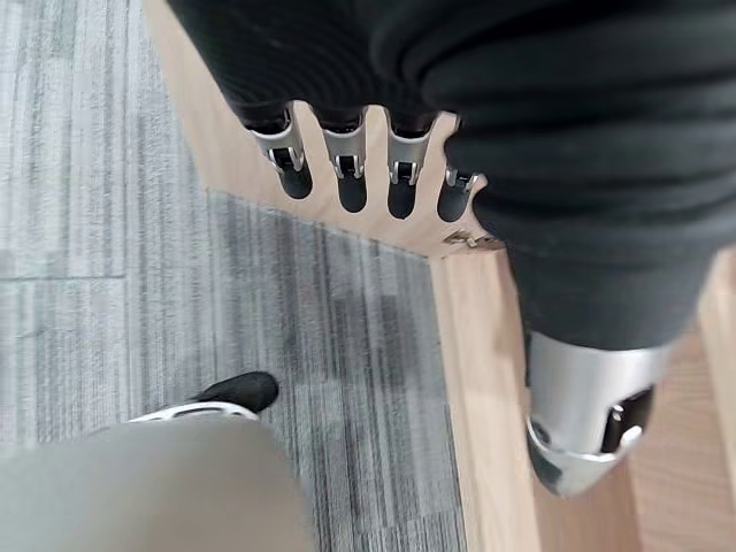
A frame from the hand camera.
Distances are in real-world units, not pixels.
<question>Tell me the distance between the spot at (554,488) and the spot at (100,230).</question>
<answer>Roughly 68.6 cm.</answer>
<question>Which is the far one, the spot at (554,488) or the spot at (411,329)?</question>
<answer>The spot at (411,329).</answer>
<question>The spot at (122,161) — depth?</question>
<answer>Roughly 59.2 cm.</answer>
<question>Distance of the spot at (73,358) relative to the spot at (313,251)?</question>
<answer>Roughly 39.1 cm.</answer>
